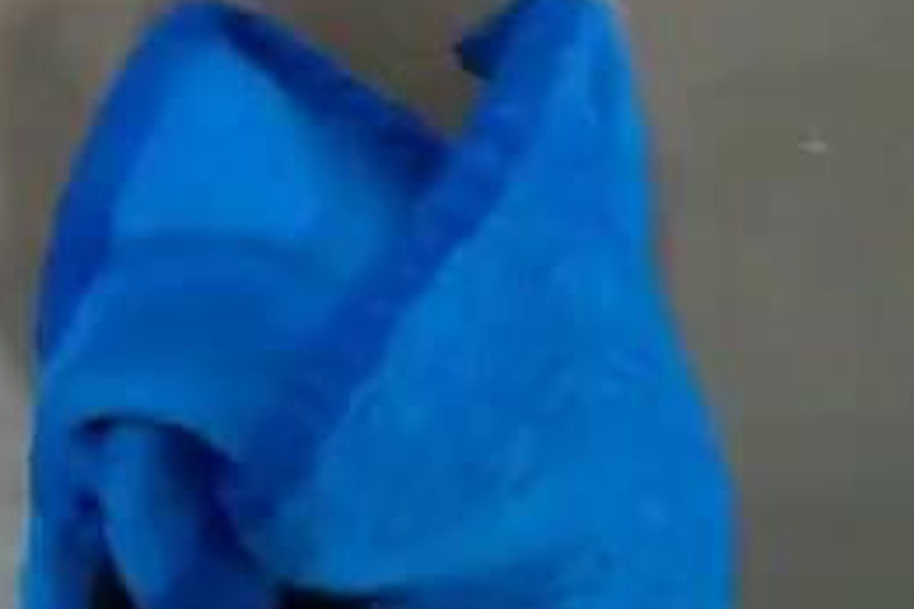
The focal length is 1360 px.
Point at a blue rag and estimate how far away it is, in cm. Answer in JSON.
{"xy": [358, 355], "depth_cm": 12.4}
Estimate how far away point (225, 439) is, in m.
0.125
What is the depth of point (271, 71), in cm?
13.4
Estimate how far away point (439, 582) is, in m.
0.128
